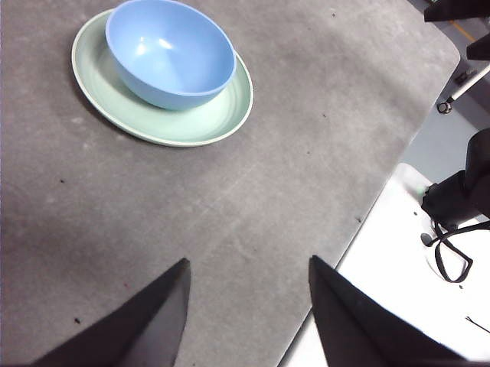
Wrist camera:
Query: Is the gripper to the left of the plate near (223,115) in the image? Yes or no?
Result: No.
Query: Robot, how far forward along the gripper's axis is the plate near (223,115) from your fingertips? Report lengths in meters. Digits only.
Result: 0.319
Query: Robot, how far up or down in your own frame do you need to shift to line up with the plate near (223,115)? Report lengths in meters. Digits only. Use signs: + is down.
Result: -0.002
